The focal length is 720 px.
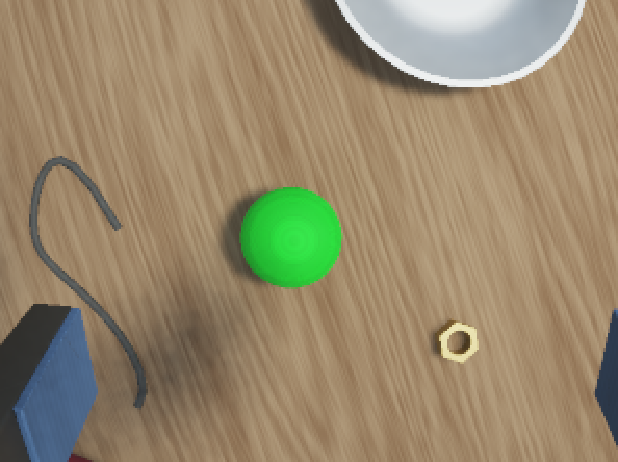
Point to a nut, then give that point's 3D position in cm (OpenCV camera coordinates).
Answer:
[465,348], at (6.7, 5.3, 31.0)

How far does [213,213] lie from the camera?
30.1cm

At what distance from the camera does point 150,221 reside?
0.299 metres

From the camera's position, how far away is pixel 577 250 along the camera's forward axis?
317mm

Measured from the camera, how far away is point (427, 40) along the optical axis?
0.980ft

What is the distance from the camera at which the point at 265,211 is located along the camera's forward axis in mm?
270

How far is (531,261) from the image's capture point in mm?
315

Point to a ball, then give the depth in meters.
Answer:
(290,238), 0.265 meters

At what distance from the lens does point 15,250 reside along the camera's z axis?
295mm

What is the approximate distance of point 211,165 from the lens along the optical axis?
0.300 meters
